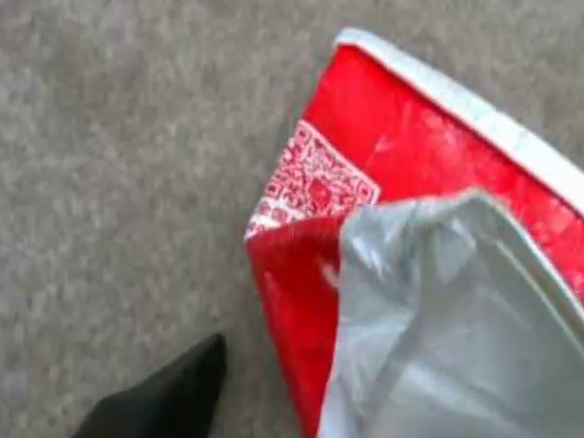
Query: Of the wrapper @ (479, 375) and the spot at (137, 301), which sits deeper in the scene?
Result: spot at (137, 301)
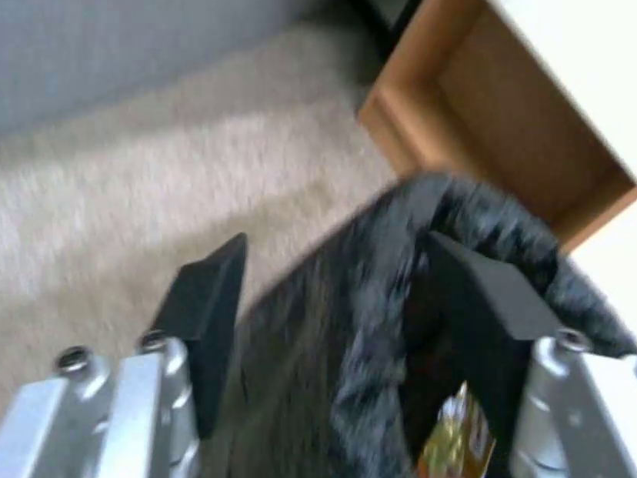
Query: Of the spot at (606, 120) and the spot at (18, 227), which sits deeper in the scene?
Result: spot at (606, 120)
